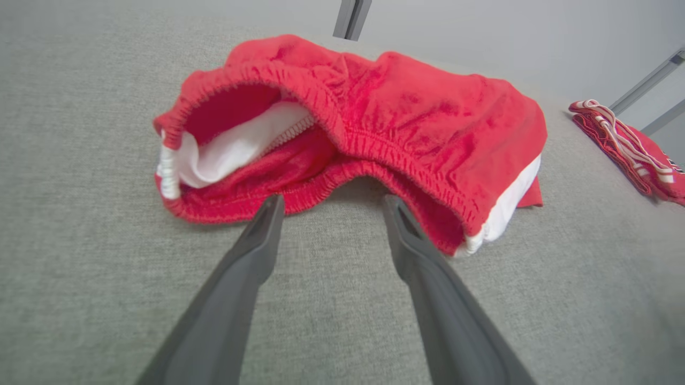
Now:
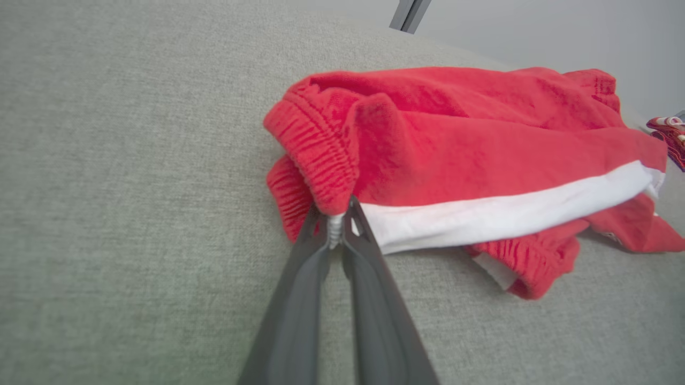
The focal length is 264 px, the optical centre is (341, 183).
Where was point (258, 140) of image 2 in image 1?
[129, 141]
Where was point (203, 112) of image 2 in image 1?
[80, 118]
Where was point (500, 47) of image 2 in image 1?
[443, 47]
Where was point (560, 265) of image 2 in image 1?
moved
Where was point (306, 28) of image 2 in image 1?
[212, 36]
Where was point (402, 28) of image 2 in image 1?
[346, 33]
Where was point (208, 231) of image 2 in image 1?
[61, 224]
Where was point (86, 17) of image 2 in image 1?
out of view
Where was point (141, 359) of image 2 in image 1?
out of view
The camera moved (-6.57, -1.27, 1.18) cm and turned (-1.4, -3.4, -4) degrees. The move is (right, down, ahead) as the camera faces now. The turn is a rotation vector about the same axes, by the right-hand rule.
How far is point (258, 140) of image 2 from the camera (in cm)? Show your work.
Match in image 1: (129, 141)
Lens distortion: small
Without the rotation = (129, 141) rotated by (1.4, 3.4, 4) degrees = (156, 123)
Shift in x = 156 - 258 = -102 px
Pixels from centre = 156 - 341 = -185 px
Depth = (focal length * move right - pixels from centre * move ahead) / shift = (264 * (-6.57) - (-185) * 1.18) / (-102) = (-1734.48 - (-218.3)) / (-102) = -1516.18 / (-102) = 14.9 cm
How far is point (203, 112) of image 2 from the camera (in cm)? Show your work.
Match in image 1: (80, 118)
Lens distortion: too large to triangulate
Depth by eye: about 14.5 cm
